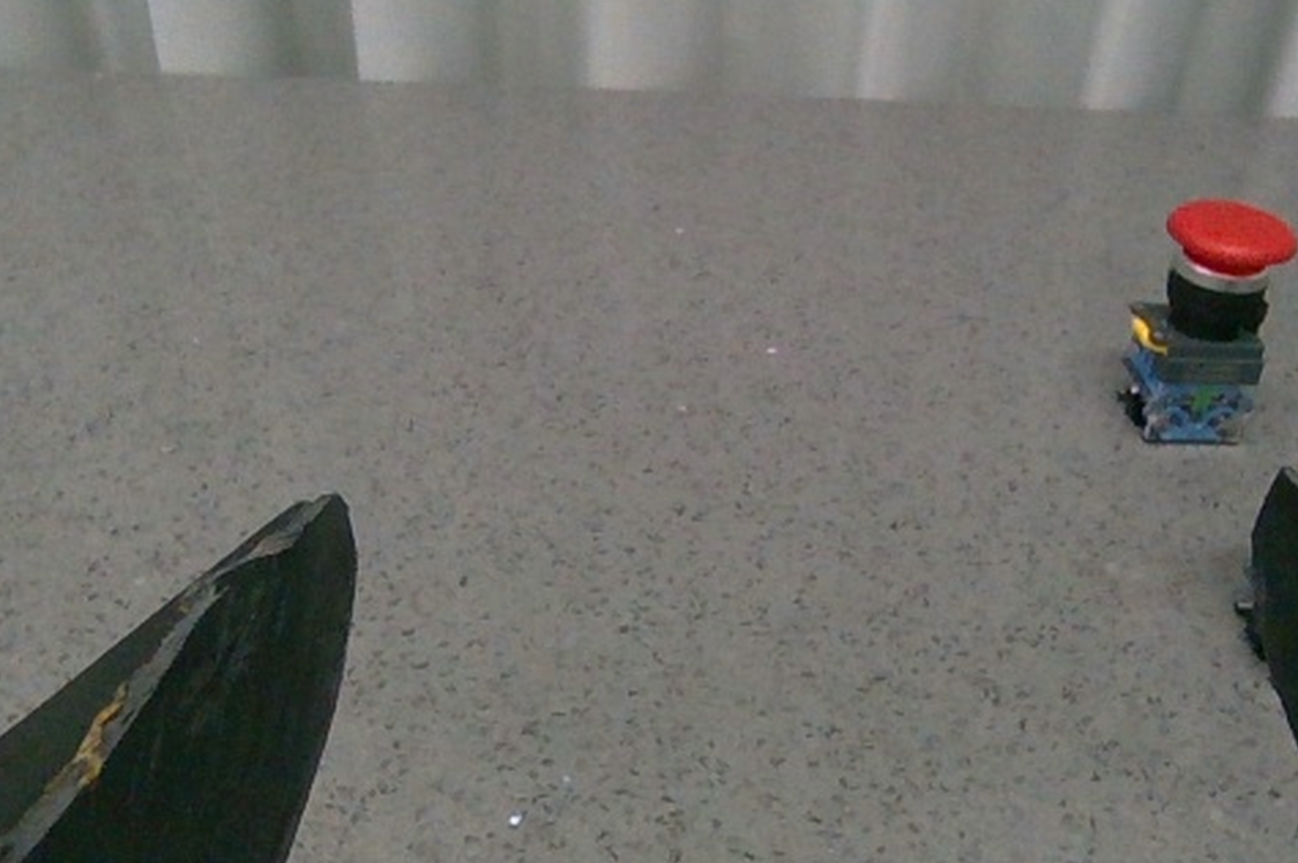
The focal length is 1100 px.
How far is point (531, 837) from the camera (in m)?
0.24
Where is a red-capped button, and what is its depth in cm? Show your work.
Position in the image: (1228, 236)
Edges: (1173, 238), (1296, 238)
Span in pixels = 1296 − 1173 = 123 px
Physical span ≈ 3.6 cm
Distance from the camera = focal length × physical span ÷ span in pixels = 1100 × 3.6 ÷ 123 = 32.2 cm
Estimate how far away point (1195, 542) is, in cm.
32.6
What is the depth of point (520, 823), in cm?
24.0
